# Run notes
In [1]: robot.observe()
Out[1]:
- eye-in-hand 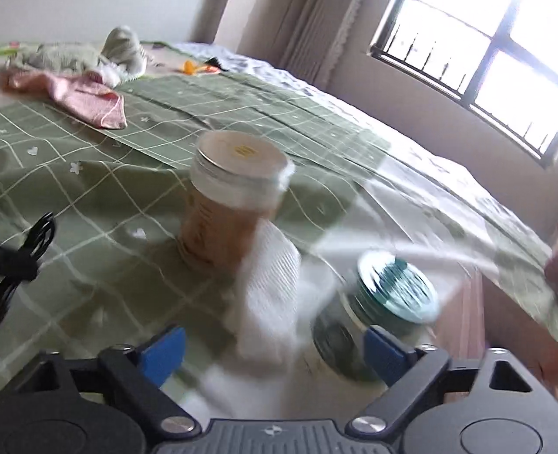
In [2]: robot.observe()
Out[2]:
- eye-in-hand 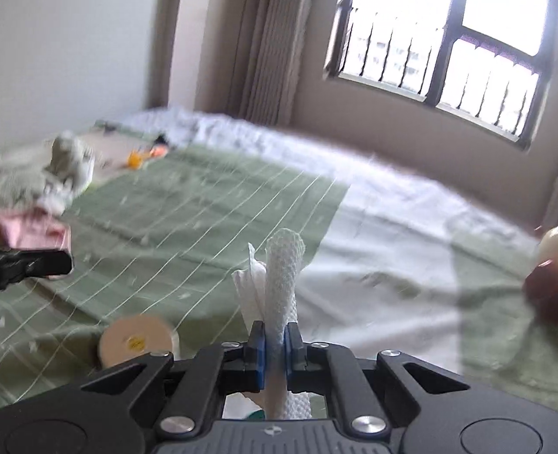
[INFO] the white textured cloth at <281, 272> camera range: 12.9 cm.
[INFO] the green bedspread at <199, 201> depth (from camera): 68.7 cm.
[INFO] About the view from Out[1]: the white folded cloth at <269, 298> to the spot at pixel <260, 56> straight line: 211.5 cm.
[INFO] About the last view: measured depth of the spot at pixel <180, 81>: 157.7 cm.
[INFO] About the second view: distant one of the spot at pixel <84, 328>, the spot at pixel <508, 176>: The spot at pixel <508, 176>.
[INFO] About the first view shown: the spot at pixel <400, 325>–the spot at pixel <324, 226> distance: 20.2 cm.
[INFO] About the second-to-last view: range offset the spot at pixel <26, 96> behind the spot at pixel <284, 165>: 15.3 cm.
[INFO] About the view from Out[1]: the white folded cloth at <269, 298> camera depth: 22.4 cm.
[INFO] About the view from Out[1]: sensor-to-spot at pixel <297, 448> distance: 4.8 cm.
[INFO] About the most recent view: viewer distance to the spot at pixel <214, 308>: 39.9 cm.
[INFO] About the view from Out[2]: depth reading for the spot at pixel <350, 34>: 179.2 cm.
